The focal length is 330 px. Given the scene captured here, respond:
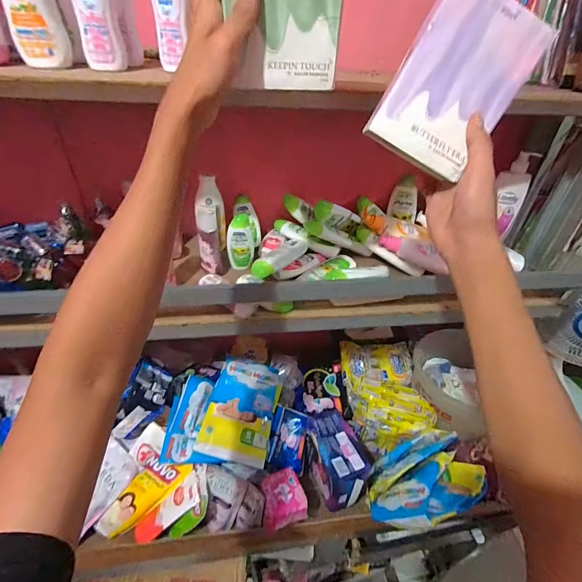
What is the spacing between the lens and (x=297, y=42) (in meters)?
0.306

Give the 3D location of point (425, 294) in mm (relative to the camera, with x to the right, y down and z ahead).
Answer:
(257, 5, 638)

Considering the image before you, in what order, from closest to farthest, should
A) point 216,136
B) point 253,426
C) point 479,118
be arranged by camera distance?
point 479,118 → point 253,426 → point 216,136

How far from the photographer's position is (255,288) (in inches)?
22.61

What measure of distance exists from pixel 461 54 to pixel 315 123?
0.526 meters

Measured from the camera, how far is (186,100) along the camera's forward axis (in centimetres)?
28.1

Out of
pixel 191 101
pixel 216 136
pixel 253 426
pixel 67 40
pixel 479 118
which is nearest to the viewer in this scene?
pixel 191 101

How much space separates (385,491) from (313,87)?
2.510 feet

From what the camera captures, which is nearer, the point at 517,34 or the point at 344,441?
the point at 517,34

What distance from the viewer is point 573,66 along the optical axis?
535mm

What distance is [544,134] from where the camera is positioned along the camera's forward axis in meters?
0.801

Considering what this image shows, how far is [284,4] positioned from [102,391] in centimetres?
36.4

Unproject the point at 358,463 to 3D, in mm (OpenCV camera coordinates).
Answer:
(140, 356, 699)

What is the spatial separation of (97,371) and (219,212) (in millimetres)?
483

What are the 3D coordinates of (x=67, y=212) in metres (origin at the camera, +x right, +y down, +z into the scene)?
(-0.459, -0.161, 0.665)

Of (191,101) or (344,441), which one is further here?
(344,441)

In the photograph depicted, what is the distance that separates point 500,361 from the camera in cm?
31.4

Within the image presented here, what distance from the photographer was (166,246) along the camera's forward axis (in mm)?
303

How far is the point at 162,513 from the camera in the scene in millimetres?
670

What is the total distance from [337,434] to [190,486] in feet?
1.063

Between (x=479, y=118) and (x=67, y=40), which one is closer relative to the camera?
(x=479, y=118)

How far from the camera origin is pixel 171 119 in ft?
0.932

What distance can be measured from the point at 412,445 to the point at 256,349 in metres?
0.513
